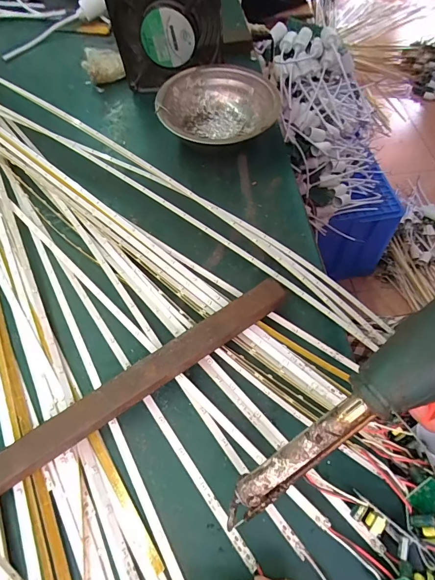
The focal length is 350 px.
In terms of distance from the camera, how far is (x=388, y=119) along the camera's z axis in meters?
1.584

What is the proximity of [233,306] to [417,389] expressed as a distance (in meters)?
0.131

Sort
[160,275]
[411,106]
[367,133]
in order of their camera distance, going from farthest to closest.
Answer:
[411,106] > [367,133] > [160,275]

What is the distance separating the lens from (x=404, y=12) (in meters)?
1.955

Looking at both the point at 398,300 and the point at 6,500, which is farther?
the point at 398,300

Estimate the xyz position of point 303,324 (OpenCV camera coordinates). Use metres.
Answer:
(0.069, 0.028, 0.285)

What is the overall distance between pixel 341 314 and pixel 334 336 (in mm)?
21

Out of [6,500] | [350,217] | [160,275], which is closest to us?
[6,500]

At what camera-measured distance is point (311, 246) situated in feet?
1.044

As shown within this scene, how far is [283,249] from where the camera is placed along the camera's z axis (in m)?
0.306

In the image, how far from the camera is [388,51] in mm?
1810

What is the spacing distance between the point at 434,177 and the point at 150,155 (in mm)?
1369

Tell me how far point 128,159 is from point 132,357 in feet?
0.657

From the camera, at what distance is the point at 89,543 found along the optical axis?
214 mm

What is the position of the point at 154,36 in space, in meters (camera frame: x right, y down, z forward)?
(-0.071, -0.284, 0.397)

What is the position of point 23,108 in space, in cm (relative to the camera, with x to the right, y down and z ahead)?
(-22.5, -21.1, 41.1)

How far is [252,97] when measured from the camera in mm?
401

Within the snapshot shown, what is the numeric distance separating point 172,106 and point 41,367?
303 mm

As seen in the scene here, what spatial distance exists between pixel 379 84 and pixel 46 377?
76.25 inches

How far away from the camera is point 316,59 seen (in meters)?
0.784

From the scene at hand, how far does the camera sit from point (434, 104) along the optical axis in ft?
5.168

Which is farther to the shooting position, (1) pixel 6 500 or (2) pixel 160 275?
(2) pixel 160 275

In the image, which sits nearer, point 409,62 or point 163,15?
point 163,15
